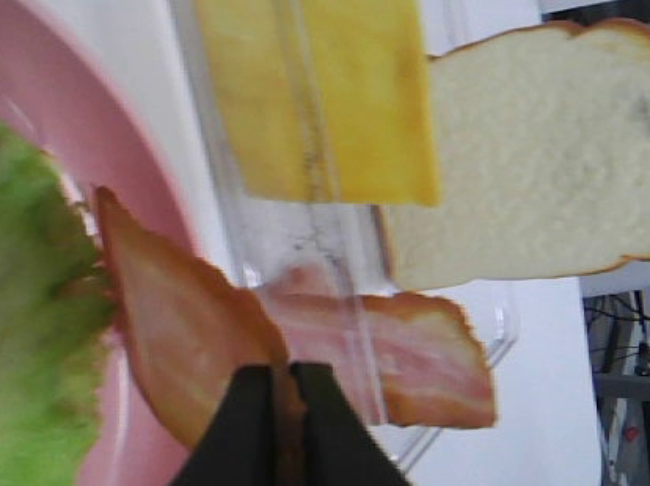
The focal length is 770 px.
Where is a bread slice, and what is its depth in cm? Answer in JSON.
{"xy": [572, 148], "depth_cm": 30.5}
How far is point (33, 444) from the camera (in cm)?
17.4
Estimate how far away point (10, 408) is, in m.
0.17
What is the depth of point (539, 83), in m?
0.30
